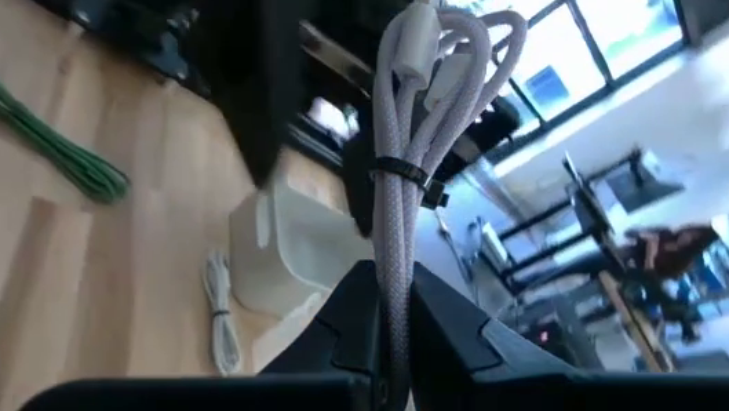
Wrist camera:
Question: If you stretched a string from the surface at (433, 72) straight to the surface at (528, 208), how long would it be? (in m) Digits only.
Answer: 4.63

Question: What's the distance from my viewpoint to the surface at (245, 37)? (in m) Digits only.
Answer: 0.15

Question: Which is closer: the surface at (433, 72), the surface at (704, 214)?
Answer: surface at (433, 72)

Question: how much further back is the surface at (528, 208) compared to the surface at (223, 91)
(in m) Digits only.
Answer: 4.30

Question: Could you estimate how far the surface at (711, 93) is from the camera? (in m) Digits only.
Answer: 4.21

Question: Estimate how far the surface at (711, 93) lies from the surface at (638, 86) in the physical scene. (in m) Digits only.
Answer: 0.62

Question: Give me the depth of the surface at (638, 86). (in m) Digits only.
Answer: 4.33

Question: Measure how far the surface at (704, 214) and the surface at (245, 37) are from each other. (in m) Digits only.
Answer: 5.31

